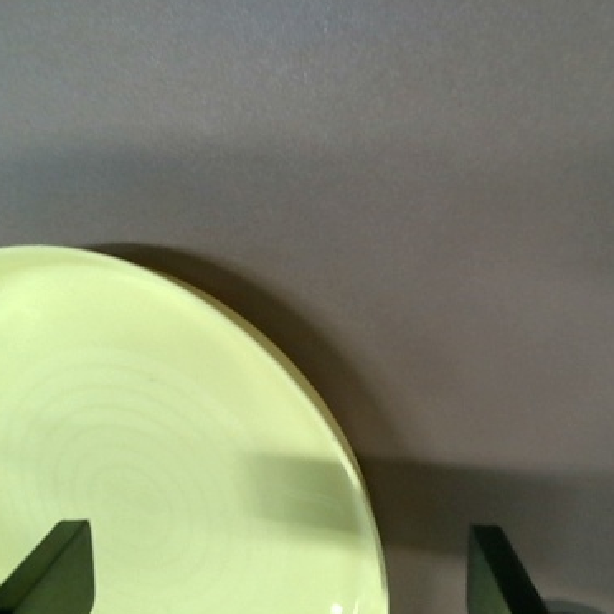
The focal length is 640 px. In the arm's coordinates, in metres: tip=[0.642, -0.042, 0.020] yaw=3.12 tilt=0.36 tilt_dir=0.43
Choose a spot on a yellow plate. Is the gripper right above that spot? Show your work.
Yellow plate: at (48, 387)
Going straight down, the gripper lands at: (309, 505)
Gap right in the picture ≈ -0.086 m
Gap up in the picture ≈ 0.025 m
Picture right, in the arm's axes = (cos(yaw), sin(yaw)) = (cos(3.12), sin(3.12)) = (-1.000, 0.022)
Picture up, in the arm's axes = (-sin(yaw), cos(yaw)) = (-0.022, -1.000)
Move = gap right × picture right + gap up × picture up = -0.086 × (-1.000, 0.022) + 0.025 × (-0.022, -1.000) = (0.085, -0.027) m
New position = tip + move = (0.642, -0.042) + (0.085, -0.027) = (0.727, -0.069) m
Length of the move = √(0.085² + (-0.027)²) = 0.089 m
Lined up (within 0.02 m)? 0.089 ≥ 0.02, so no
